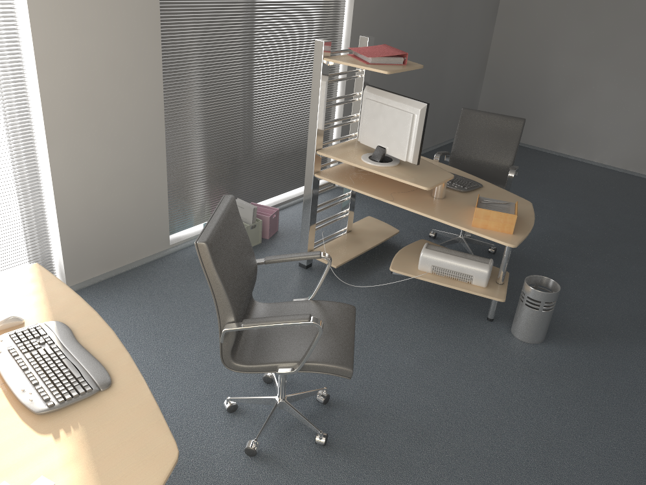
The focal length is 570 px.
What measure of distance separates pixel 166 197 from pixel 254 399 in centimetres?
179

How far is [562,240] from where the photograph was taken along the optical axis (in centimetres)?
495

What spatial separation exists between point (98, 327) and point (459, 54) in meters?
5.79

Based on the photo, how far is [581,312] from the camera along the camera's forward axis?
3925 mm

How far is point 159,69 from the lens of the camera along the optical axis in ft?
11.8

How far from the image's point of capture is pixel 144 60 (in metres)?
3.49

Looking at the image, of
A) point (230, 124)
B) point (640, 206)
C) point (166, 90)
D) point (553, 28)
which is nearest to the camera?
point (166, 90)

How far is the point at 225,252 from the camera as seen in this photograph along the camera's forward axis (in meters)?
2.31

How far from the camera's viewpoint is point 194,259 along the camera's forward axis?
13.5 feet

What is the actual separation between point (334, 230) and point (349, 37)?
5.63 feet

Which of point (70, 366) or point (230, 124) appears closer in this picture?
point (70, 366)

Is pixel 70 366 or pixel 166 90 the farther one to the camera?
pixel 166 90

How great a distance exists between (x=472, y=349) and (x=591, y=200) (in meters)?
3.24

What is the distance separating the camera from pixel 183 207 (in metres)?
4.24

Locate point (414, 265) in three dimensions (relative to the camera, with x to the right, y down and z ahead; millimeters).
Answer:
(592, 149, 3727)

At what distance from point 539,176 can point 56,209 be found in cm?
505

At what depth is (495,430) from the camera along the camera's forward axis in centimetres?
285

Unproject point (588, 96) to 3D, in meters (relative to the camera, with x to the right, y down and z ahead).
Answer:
(3.14, -1.73, 6.84)

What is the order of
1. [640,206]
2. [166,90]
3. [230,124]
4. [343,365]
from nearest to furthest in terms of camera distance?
[343,365] < [166,90] < [230,124] < [640,206]

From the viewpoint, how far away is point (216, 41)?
3.97 meters

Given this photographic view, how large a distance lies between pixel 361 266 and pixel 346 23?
7.25 ft

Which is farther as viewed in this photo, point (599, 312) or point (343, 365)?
point (599, 312)

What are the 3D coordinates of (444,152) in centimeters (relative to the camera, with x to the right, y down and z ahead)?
(92, -68, 435)
